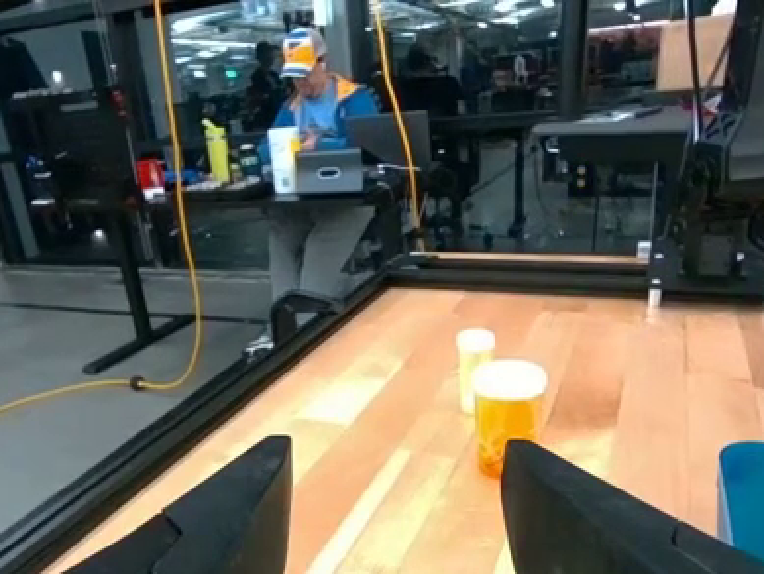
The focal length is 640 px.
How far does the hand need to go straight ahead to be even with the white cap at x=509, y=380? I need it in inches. 10.5 inches
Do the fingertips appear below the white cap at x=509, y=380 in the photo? yes
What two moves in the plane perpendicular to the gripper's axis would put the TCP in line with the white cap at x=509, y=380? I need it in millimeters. 91 millimeters to the right and 89 millimeters down
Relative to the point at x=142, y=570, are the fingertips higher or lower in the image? higher
